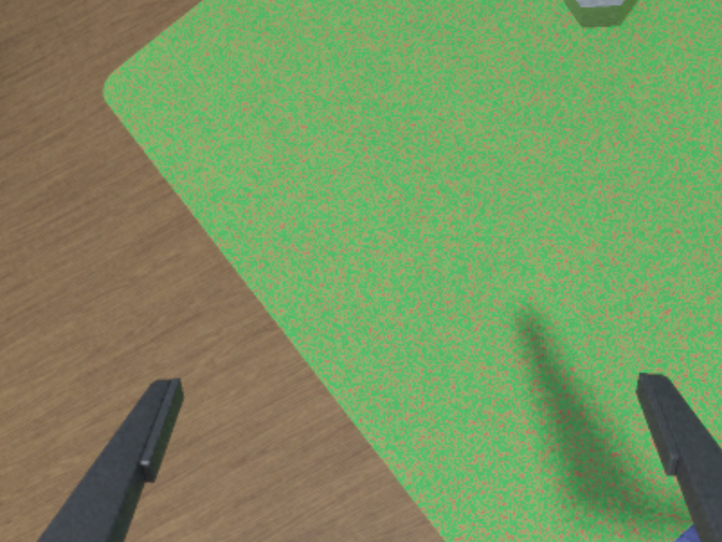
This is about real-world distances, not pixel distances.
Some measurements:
**Question:** I'd like to know the distance between the spot at pixel (168,265) and the spot at pixel (375,535).
**Answer:** 58.5 centimeters

**Question:** What distance is the spot at pixel (351,539) from the camera at?
**Answer:** 119.1 centimeters

**Question:** what depth is the spot at pixel (497,438) at
**Answer:** 34.2 centimeters

**Question:** Work out how far the spot at pixel (351,539) is from the spot at pixel (56,443).
**Answer:** 53.0 centimeters

**Question:** In this image, is the spot at pixel (56,443) over 90 centimeters away from the camera?
**Answer:** yes

**Question:** Are the camera and the spot at pixel (440,339) separated by more than 50 centimeters?
**Answer:** no

**Question:** Please report the distance between the lens and the spot at pixel (168,265).
**Answer:** 142.8 centimeters

**Question:** Along the viewing direction, how far away is the spot at pixel (173,213)?
**Answer:** 146.1 centimeters

